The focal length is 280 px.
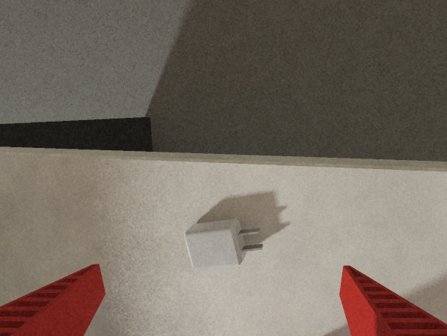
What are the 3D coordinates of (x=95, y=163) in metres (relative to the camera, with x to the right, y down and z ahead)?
(-0.102, -0.004, 0.238)

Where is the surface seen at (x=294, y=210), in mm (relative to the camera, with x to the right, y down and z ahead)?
(52, 31, 197)

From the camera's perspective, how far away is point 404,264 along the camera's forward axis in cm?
18.2

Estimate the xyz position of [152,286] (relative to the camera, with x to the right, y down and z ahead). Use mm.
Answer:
(-61, 102, 248)

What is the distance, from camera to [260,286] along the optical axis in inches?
8.57

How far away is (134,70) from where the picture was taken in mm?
924

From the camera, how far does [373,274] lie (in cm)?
18.9

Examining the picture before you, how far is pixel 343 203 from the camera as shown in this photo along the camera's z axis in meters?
0.186

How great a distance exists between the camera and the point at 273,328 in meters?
0.222

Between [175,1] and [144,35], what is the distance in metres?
0.138

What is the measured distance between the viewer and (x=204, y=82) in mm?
864

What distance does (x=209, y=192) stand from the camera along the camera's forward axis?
214mm

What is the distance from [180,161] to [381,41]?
0.739 meters

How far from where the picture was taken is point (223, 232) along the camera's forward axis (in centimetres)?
19.6

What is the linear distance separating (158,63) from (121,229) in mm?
760
